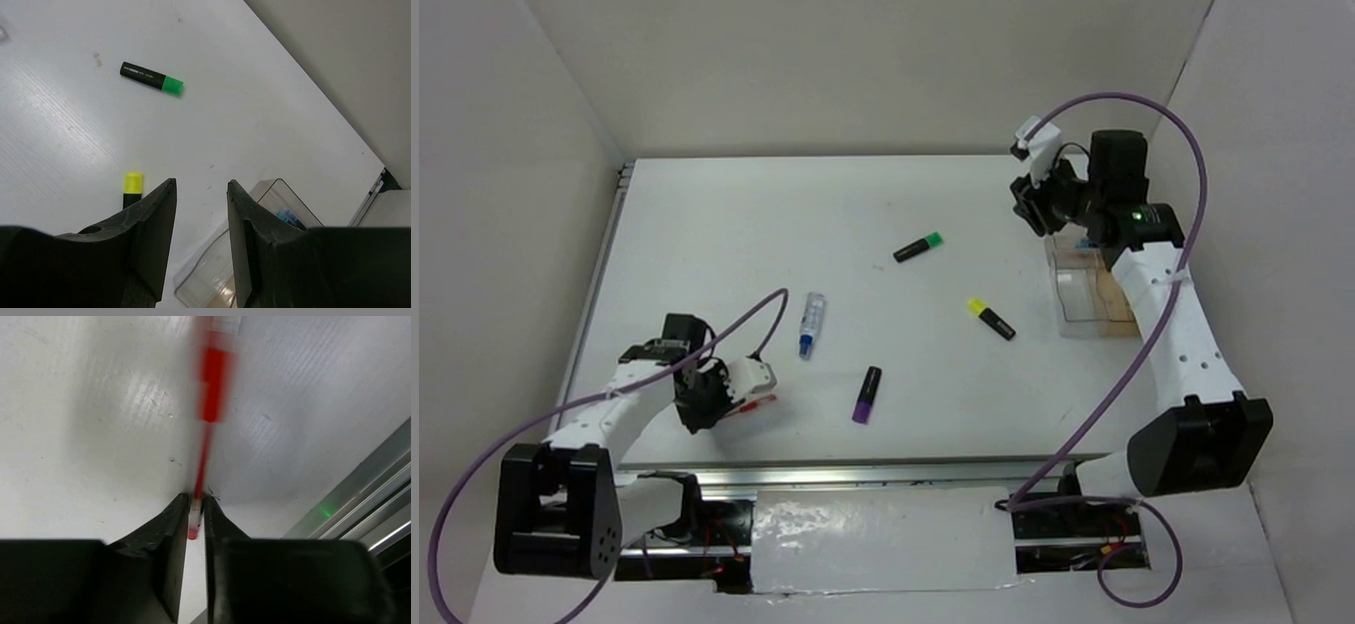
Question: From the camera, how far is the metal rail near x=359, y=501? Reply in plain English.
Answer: Around 154 mm.

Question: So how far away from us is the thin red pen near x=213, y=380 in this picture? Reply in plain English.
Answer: Around 106 mm.

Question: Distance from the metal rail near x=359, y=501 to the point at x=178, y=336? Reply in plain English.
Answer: Roughly 139 mm.

